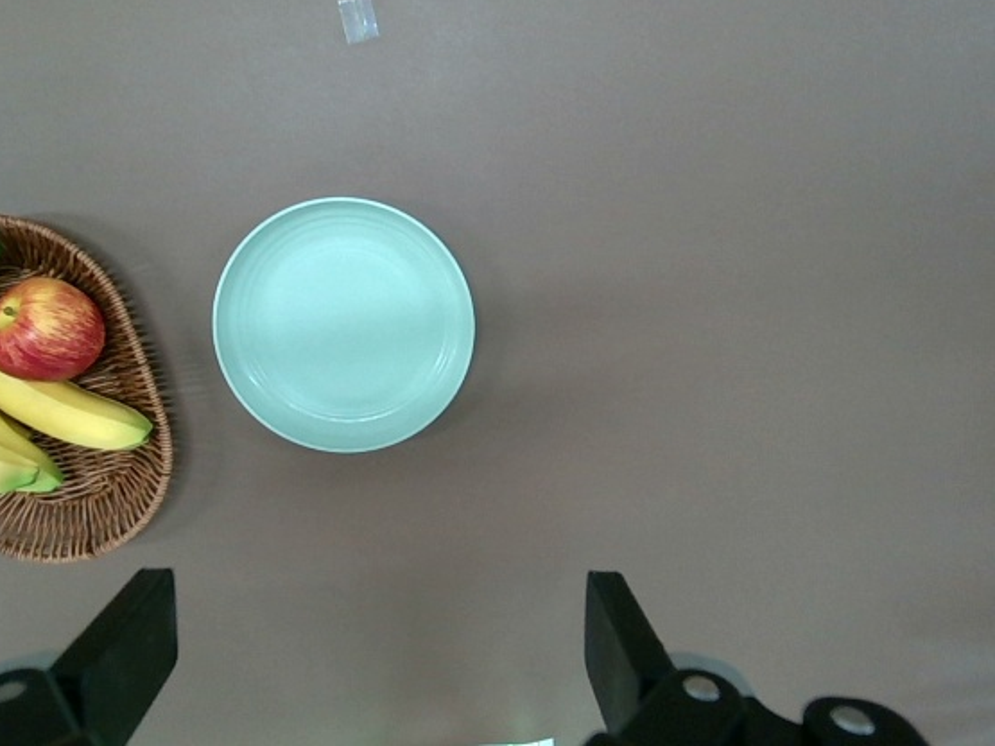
Query: Does the direction the gripper faces take it within 4.7 centimeters of the plate seen at (x=343, y=305)?
Result: no
Query: To point directly at the red-yellow apple, which way does the arm need to shift in the wrist camera view, upward or downward?
Result: up
Query: Hey, is the small pale scrap seen at (x=359, y=20) within 90 centimeters of your fingertips right now?
Result: yes
Query: Which way is the red-yellow apple from the fingertips, left or right, and how far?
Result: left by 25.1 centimeters
Query: Measured only along the gripper's pointing direction, how far away from the fingertips is the red-yellow apple?
Result: 31.1 centimeters
Query: how far do I still have to push forward to be even with the plate seen at (x=343, y=305)
Result: 38.3 centimeters
